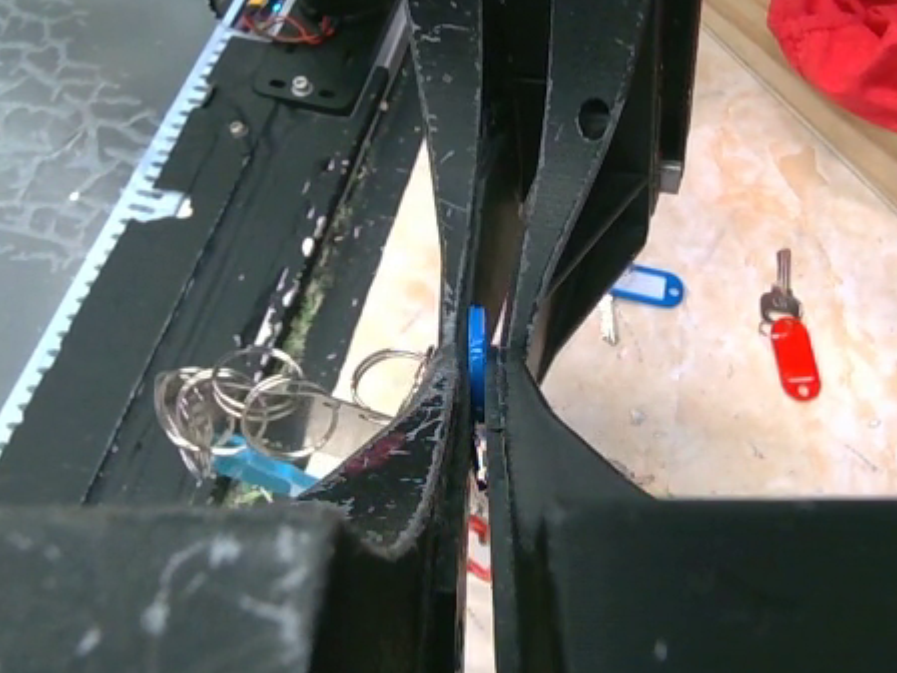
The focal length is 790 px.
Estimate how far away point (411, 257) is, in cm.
47.2
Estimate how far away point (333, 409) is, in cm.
42.9
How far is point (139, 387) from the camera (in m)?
0.42
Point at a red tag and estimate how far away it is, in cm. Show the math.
Position in the image: (793, 351)
Opposite edges: (786, 319), (805, 399)
Span in pixels = √((805 - 786)² + (399 - 319)²) = 82 px
Real span ≈ 4.6 cm
Depth = focal length · real span / span in pixels = 790 · 4.6 / 82 = 44.3 cm
